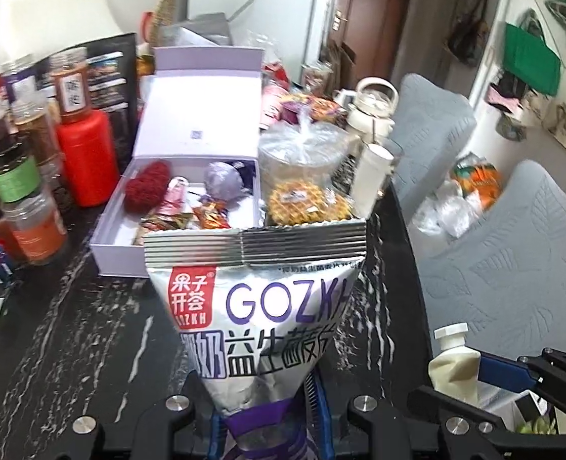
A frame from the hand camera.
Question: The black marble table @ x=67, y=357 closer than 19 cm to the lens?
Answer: no

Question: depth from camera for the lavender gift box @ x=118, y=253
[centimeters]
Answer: 35.0 cm

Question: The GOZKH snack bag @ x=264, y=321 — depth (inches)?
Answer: 3.0 in

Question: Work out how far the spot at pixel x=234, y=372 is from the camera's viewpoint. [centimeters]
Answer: 7.1 cm

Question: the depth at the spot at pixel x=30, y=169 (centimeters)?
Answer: 30.3 cm

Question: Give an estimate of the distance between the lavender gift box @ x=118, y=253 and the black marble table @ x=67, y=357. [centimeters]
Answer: 14.6 cm

